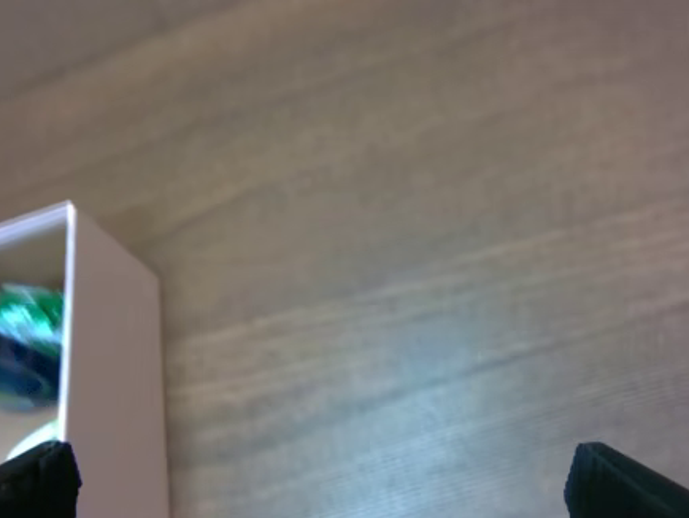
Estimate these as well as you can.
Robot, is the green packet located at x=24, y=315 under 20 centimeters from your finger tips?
no

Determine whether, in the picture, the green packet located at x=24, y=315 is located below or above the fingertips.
above

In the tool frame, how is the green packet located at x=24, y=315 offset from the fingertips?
left 17.0 centimeters, then down 6.9 centimeters, then forward 19.0 centimeters

